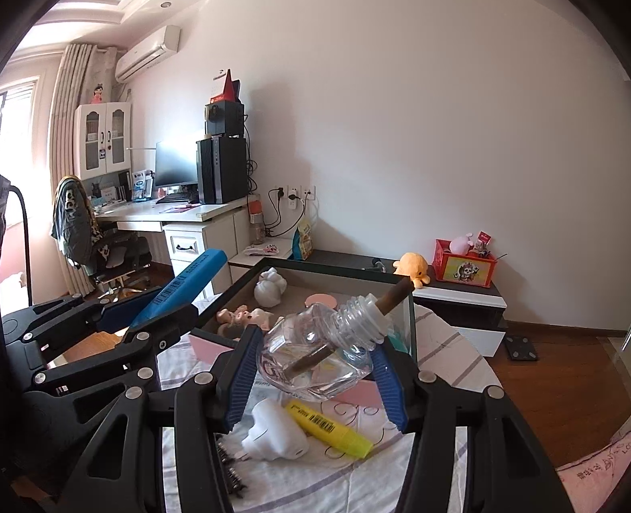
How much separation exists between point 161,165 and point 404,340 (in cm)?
183.6

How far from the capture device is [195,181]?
54.94 inches

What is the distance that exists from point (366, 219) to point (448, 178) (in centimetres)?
52.1

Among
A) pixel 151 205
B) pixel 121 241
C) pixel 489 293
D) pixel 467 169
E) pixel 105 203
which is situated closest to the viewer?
pixel 489 293

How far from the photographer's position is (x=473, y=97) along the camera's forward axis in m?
0.931

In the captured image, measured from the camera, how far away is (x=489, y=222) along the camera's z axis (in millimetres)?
1141

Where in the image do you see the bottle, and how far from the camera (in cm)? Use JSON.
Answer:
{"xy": [318, 355], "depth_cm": 9.9}

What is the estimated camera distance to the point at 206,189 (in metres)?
1.191

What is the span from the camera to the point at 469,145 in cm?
104.4

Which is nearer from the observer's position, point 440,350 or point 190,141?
point 440,350

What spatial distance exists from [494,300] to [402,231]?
2.074ft

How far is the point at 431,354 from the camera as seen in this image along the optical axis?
298mm

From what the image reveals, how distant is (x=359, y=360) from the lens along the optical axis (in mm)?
100

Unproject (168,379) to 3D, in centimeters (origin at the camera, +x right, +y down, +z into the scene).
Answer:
(-18.6, 15.3, 24.4)

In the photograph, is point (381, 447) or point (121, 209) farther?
point (121, 209)

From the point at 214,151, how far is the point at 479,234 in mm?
1498

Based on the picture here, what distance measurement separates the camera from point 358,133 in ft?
3.953

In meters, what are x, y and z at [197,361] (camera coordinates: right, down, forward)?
(-0.158, 0.139, 0.283)
